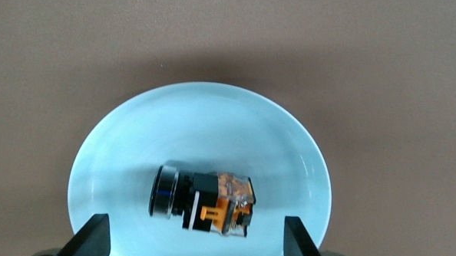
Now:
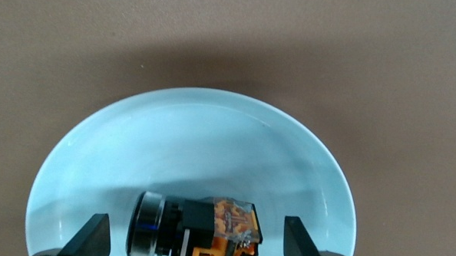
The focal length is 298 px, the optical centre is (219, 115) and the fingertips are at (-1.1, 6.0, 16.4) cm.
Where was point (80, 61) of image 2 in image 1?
[113, 61]
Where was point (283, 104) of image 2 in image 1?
[275, 96]
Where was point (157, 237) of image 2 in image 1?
[173, 200]
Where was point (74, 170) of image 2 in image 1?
[105, 150]
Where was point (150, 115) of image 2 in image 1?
[167, 104]
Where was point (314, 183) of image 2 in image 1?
[298, 162]
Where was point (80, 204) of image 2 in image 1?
[109, 177]
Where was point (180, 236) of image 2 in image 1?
[192, 197]
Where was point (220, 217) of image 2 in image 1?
[223, 185]
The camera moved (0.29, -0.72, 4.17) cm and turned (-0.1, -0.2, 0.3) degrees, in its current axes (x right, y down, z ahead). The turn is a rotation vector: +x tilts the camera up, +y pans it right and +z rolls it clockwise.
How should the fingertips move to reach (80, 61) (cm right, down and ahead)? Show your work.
Same point in image 1: (113, 61)
Lens distortion: small
With the camera's turn undone = (113, 61) rotated by (0.1, 0.2, -0.3) degrees = (114, 61)
Shift in x = 114 - 80 = 34 px
Pixels from centre = 114 - 219 = -105 px
Depth = (focal length * move right - pixels from centre * move ahead) / shift = (298 * 0.29 - (-105) * 4.17) / 34 = (86.42 - (-437.85)) / 34 = 524.27 / 34 = 15.4 cm
Right of the camera = (x - centre x) * depth / focal length = (80 - 219) * 15.4 / 298 = -7.2 cm
Down from the camera = (y - centre y) * depth / focal length = (61 - 115) * 15.4 / 298 = -2.8 cm
Offset = (right, down, depth) - fingertips = (-7.2, -2.8, 15.4) - (-1.1, 6.0, 16.4) = (-6.1, -8.8, -1.0) cm
Would the fingertips close on that exact spot? no
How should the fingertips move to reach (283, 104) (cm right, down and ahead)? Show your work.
Same point in image 1: (275, 96)
Lens distortion: small
With the camera's turn undone = (275, 96) rotated by (0.1, 0.2, -0.3) degrees = (276, 95)
Shift in y = 95 - 104 = -9 px, too small to triangulate
Estimated depth ≈ 16.7 cm
Right of the camera = (x - centre x) * depth / focal length = (283 - 219) * 16.7 / 298 = 3.6 cm
Down from the camera = (y - centre y) * depth / focal length = (104 - 115) * 16.7 / 298 = -0.6 cm
Offset = (right, down, depth) - fingertips = (3.6, -0.6, 16.7) - (-1.1, 6.0, 16.4) = (4.7, -6.6, 0.3) cm
Would the fingertips close on that exact spot? no
